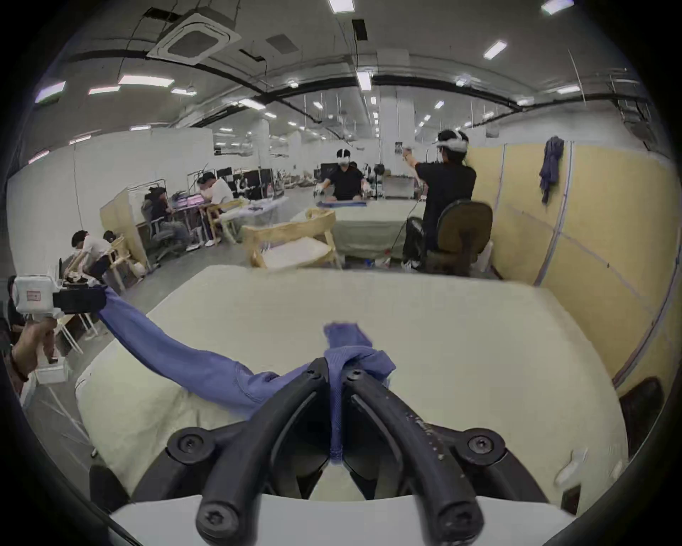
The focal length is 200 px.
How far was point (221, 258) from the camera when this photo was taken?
2503 mm

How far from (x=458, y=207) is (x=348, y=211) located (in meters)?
1.292

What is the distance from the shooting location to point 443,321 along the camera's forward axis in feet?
2.018

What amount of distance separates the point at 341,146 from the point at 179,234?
6.402 metres

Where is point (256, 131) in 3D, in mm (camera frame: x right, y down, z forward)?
(-3248, -5428, 6018)

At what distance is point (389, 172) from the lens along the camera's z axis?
5.378 metres

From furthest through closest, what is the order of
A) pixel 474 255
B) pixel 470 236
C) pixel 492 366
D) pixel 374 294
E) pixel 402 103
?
pixel 402 103, pixel 474 255, pixel 470 236, pixel 374 294, pixel 492 366

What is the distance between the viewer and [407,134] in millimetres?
4904

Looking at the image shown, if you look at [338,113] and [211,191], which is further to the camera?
[338,113]

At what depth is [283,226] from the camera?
0.947m

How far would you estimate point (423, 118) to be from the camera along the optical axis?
5.257 metres

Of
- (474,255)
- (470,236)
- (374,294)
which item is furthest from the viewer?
(474,255)

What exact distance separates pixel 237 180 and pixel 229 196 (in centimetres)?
329.8

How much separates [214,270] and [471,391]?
131.9 centimetres

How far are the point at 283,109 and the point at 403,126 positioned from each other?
4802mm

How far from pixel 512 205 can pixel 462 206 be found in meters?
1.037

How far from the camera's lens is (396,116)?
4695 millimetres

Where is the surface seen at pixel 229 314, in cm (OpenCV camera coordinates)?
(-43.4, 16.0, 69.8)

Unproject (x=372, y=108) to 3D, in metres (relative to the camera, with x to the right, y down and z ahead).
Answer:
(1.051, -5.621, 5.350)

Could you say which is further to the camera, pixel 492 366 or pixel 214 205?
pixel 214 205

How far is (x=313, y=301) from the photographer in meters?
0.756

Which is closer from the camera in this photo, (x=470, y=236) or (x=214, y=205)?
(x=470, y=236)

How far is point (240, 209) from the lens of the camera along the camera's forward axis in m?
1.543
